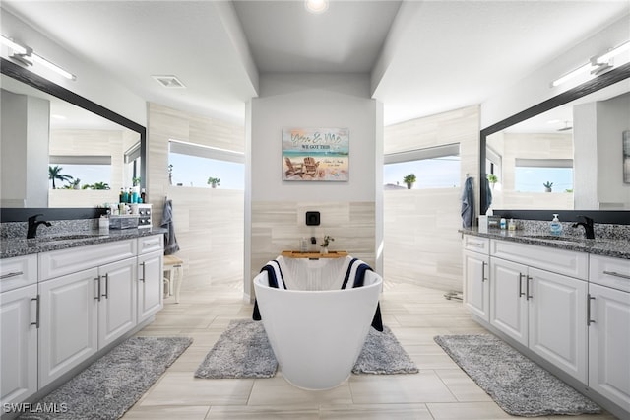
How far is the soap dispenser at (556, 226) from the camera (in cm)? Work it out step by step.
Edge pixels: (556, 213), (556, 235)
Actual span ≈ 19.4 cm
Span in pixels = 235 − 213 = 22 px
Focal length ≈ 280 px
Depth = focal length × actual span / span in pixels = 280 × 19.4 / 22 = 246.9 cm
